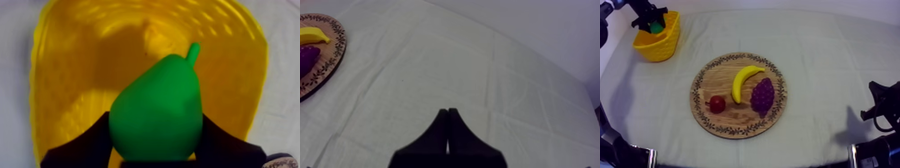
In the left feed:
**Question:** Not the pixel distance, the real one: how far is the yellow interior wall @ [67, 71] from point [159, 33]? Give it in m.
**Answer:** 0.119 m

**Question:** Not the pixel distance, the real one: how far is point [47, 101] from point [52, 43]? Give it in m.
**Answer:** 0.046 m

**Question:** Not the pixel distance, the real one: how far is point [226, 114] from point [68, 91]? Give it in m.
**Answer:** 0.163 m

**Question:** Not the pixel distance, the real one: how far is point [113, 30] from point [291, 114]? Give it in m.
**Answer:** 0.390 m

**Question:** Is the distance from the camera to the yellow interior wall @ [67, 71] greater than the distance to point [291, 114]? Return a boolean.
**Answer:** False

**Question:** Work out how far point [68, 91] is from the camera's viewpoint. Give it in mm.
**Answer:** 151 mm

